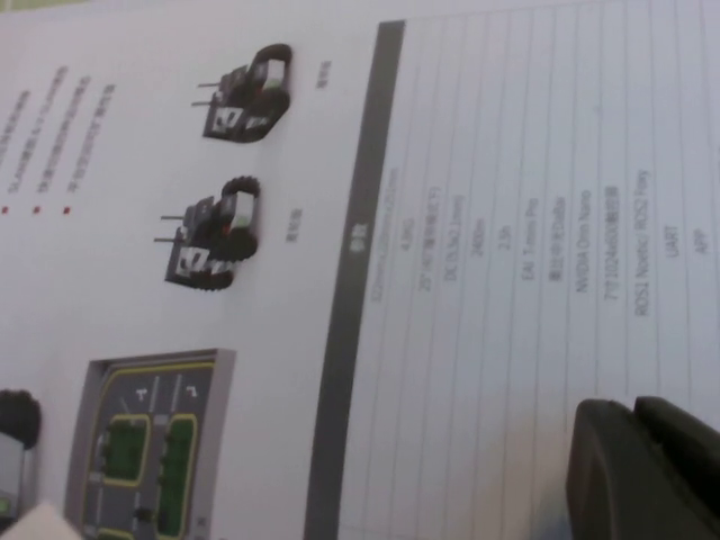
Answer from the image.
Estimate the camera's range to the spot at pixel (639, 163). A rough figure will do. Reply in plain English.
=> The depth is 15 cm.
Compute the depth of the spot at pixel (590, 182) in camera coordinates. A rough figure will do. Reply in plain English.
=> Estimated at 15 cm.
Work out how far the spot at pixel (618, 429) is from the camera's viewpoint. A rough figure will do. Reply in plain English.
=> The depth is 10 cm.
What is the direct line distance between the spot at pixel (483, 280) and the spot at pixel (221, 141)? A rough figure will do. Reply in plain English.
=> About 9 cm, straight-line.
